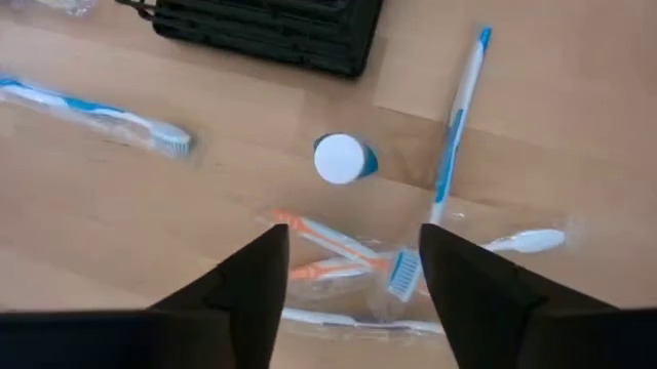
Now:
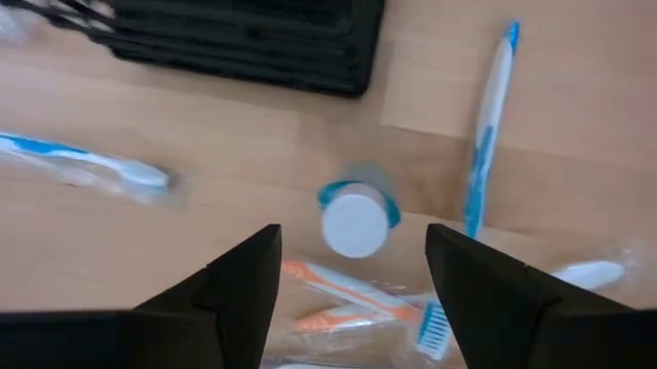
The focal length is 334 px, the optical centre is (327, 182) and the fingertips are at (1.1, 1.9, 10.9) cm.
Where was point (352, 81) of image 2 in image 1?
[350, 62]
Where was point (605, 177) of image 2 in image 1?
[555, 160]
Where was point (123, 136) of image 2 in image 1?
[156, 101]
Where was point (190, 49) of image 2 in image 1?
[219, 28]
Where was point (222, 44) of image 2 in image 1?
[246, 26]
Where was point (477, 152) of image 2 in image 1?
[449, 132]
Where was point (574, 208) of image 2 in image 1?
[528, 184]
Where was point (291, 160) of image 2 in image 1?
[294, 129]
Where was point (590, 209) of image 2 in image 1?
[541, 186]
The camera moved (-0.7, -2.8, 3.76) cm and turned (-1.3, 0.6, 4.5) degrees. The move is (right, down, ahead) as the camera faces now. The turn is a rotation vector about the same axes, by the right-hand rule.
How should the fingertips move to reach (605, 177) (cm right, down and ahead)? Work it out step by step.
In image 1: (555, 160)
Lens distortion: small
With the camera's turn undone = (555, 160) rotated by (1.3, -0.6, -4.5) degrees = (548, 135)
Parallax in x = 548 − 605 = -57 px
Pixels from centre = 548 − 327 = 221 px
Depth = (focal length × move right − pixels from centre × move ahead) / parallax = (334 × (-0.7) − 221 × 3.76) / (-57) = (-233.8 − 830.96) / (-57) = -1064.76 / (-57) = 18.7 cm
Right of the camera ≈ 15.8 cm
Down from the camera ≈ -0.2 cm
Offset = (right, down, depth) − fingertips = (15.8, -0.2, 18.7) − (1.1, 1.9, 10.9) = (14.7, -2.1, 7.8) cm
Between the fingers? no
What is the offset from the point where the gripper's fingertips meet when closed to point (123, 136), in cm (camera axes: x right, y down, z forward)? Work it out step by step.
In image 1: (156, 101)
Lens distortion: small
With the camera's turn undone = (156, 101) rotated by (1.3, -0.6, -4.5) degrees = (144, 106)
Parallax in y = 106 − 136 = -30 px
Pixels from centre = 106 − 182 = -76 px
Depth = (focal length × move down − pixels from centre × move ahead) / parallax = (334 × (-2.8) − (-76) × 3.76) / (-30) = (-935.2 − (-285.76)) / (-30) = -649.44 / (-30) = 21.6 cm
Right of the camera = (x − centre x) × depth / focal length = (123 − 327) × 21.6 / 334 = -13.2 cm
Down from the camera = (y − centre y) × depth / focal length = (136 − 182) × 21.6 / 334 = -3.0 cm
Offset = (right, down, depth) − fingertips = (-13.2, -3.0, 21.6) − (1.1, 1.9, 10.9) = (-14.3, -4.9, 10.7) cm
Between the fingers? no
